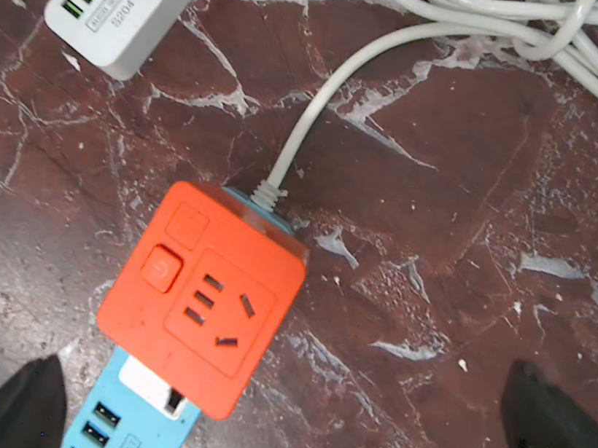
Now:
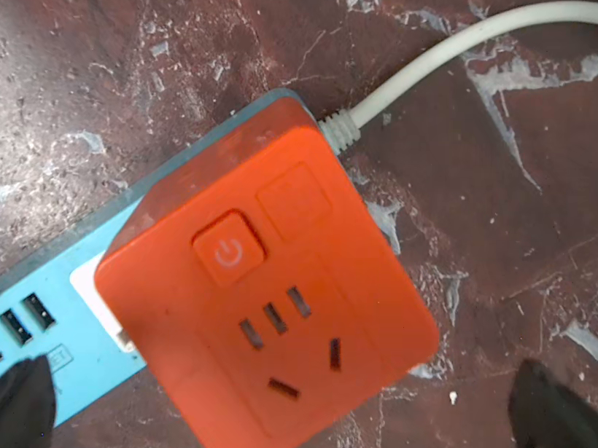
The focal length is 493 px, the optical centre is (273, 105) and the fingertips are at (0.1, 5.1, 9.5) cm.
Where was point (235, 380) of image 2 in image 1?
[196, 349]
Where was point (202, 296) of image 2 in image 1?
[156, 304]
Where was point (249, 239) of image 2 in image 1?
[169, 257]
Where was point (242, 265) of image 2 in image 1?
[170, 274]
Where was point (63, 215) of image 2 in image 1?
[110, 347]
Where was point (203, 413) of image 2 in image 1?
[186, 381]
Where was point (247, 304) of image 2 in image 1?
[184, 298]
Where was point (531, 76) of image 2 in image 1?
[383, 96]
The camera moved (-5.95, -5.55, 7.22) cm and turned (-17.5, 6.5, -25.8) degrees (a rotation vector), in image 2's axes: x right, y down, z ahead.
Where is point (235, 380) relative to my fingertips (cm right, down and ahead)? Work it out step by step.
Same point in image 1: (196, 349)
Lens distortion: small
Without the rotation = (196, 349) rotated by (17.5, -6.5, 25.8) degrees = (85, 126)
Parallax in y = 126 - 380 = -254 px
Pixels from centre = 126 - 105 = 21 px
Depth = (focal length * move down - pixels from centre * move ahead) / parallax = (493 * (-5.55) - 21 * 7.22) / (-254) = (-2736.15 - 151.62) / (-254) = -2887.77 / (-254) = 11.4 cm
Right of the camera: about -0.9 cm
Down from the camera: about 5.9 cm
From the fingertips = (right, down, depth) - fingertips = (-0.9, 5.9, 11.4) - (0.1, 5.1, 9.5) = (-1.0, 0.8, 1.9) cm
Between the fingers? maybe
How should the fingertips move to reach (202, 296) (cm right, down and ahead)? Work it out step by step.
Same point in image 1: (156, 304)
Lens distortion: small
Without the rotation = (156, 304) rotated by (17.5, -6.5, 25.8) degrees = (63, 72)
Parallax in y = 72 - 296 = -224 px
Pixels from centre = 72 - 105 = -33 px
Depth = (focal length * move down - pixels from centre * move ahead) / parallax = (493 * (-5.55) - (-33) * 7.22) / (-224) = (-2736.15 - (-238.26)) / (-224) = -2497.89 / (-224) = 11.2 cm
Right of the camera: about -1.6 cm
Down from the camera: about 4.0 cm
From the fingertips = (right, down, depth) - fingertips = (-1.6, 4.0, 11.2) - (0.1, 5.1, 9.5) = (-1.7, -1.1, 1.7) cm
Between the fingers? no
